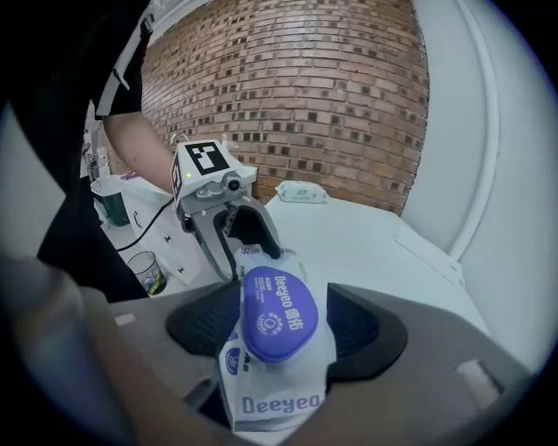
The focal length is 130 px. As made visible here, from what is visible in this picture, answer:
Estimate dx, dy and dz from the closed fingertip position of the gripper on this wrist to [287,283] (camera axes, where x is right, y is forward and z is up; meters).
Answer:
(0.011, 0.038, -0.024)

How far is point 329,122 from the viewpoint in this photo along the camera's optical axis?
523mm

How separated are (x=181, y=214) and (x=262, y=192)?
64.2 cm

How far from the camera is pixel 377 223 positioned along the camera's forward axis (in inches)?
17.02

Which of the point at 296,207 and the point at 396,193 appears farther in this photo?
the point at 396,193

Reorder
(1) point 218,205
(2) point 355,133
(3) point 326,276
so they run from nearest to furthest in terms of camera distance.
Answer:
(1) point 218,205 < (3) point 326,276 < (2) point 355,133

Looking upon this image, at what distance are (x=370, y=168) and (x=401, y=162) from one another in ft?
0.546

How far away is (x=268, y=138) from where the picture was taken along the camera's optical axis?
0.634 metres

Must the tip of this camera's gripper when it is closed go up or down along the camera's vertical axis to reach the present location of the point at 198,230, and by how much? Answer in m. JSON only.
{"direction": "up", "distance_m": 0.038}

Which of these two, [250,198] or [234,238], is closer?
[250,198]

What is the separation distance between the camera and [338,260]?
0.846ft

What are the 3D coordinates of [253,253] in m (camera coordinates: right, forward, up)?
(-0.046, 0.194, -0.054)

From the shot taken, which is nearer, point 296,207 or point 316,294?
point 316,294

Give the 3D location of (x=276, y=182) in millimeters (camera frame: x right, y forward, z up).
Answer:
(-38, 727, 200)

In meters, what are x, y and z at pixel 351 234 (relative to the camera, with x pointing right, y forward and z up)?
(0.193, 0.347, -0.048)

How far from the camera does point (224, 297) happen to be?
0.237ft

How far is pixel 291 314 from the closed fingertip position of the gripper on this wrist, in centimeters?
4.3

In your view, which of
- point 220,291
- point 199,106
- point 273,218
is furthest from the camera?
point 199,106

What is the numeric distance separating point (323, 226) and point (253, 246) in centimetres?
23.4

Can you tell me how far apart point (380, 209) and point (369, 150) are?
0.981 ft

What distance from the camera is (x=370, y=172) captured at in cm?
56.0

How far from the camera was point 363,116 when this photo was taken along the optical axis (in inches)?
18.20

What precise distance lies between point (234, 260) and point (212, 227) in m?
0.049

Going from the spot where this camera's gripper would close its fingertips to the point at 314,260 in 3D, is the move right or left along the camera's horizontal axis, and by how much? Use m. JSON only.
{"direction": "right", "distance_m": 0.068}

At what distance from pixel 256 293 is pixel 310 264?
0.139 metres

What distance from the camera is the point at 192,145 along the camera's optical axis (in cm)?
14.6

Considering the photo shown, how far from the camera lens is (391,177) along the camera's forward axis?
20.94 inches
